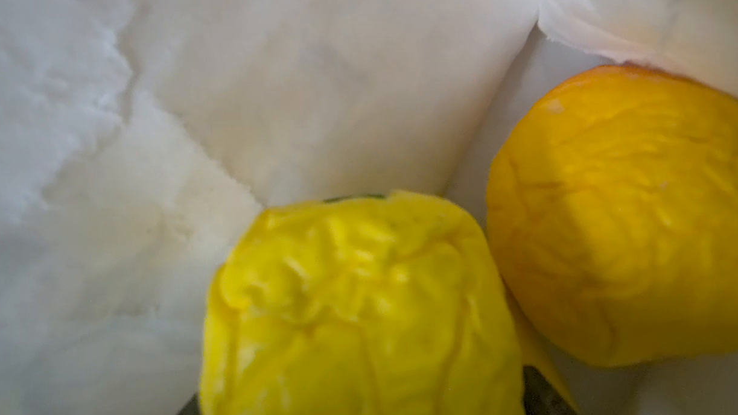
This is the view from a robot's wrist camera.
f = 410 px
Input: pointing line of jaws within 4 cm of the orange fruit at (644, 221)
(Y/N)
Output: N.
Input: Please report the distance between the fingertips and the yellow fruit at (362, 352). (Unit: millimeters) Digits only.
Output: 38
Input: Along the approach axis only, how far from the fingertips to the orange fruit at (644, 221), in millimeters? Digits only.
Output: 7
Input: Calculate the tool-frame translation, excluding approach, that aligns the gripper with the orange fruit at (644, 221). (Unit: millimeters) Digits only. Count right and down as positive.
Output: [56, -39]
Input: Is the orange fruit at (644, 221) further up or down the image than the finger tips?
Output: Up.
